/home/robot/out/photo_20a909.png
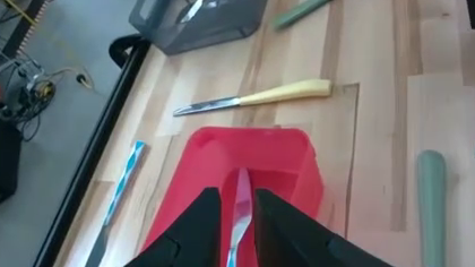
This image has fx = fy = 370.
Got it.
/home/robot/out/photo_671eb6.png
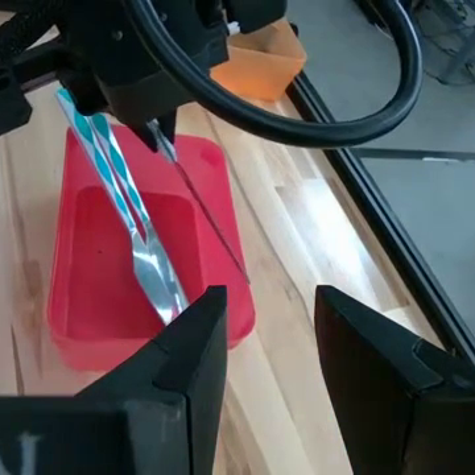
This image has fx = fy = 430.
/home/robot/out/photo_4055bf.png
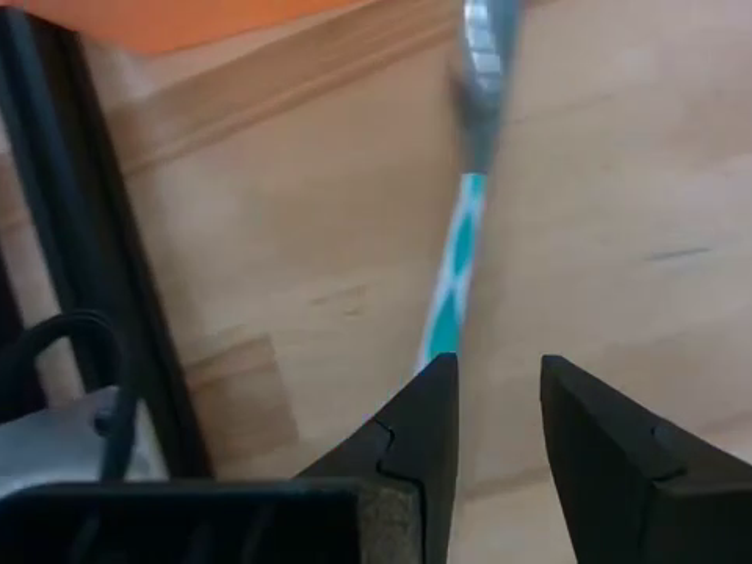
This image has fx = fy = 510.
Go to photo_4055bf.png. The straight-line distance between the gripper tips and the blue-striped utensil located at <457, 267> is 0.057 m.
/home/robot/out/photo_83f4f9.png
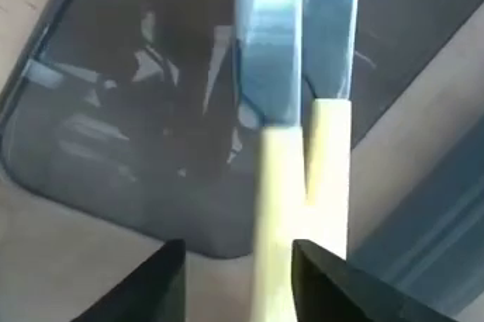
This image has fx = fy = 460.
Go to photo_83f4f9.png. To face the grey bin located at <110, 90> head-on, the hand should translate 0.042 m to the left and 0.031 m up.
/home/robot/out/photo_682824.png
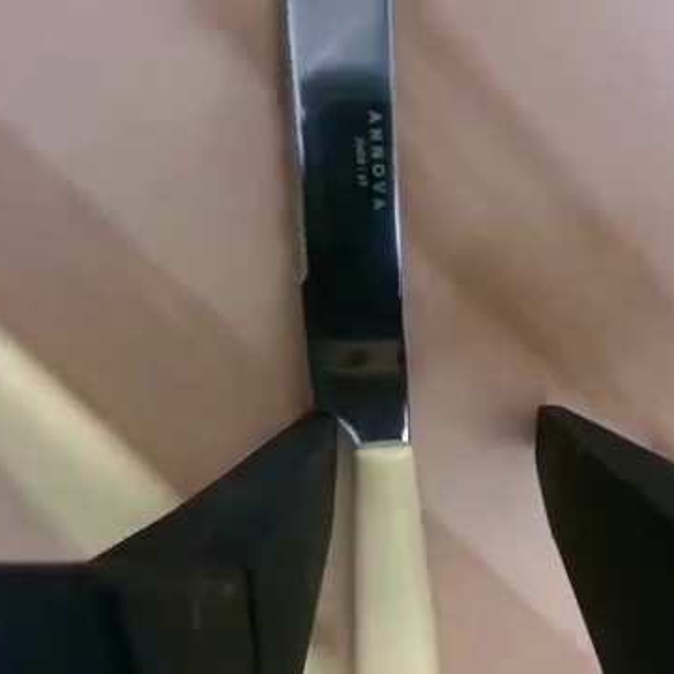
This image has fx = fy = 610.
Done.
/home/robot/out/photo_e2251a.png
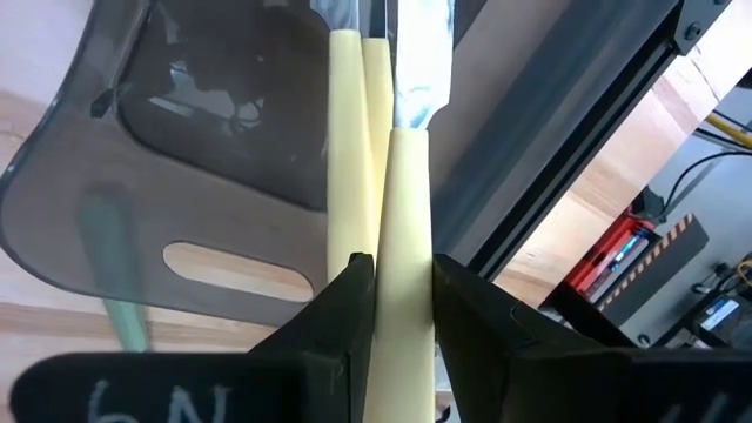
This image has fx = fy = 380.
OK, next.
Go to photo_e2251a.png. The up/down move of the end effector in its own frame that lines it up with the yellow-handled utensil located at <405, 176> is 0.028 m up.
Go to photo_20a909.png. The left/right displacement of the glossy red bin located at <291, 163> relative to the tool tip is 0.072 m to the right.
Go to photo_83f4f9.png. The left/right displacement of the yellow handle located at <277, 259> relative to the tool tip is 0.009 m to the right.
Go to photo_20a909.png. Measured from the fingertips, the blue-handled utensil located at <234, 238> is 0.223 m away.
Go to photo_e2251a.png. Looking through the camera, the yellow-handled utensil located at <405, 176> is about 0.101 m away.
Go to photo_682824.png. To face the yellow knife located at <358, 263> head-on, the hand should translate 0.016 m to the left and 0.033 m up.
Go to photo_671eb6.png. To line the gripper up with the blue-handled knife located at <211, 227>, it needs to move 0.036 m to the left.
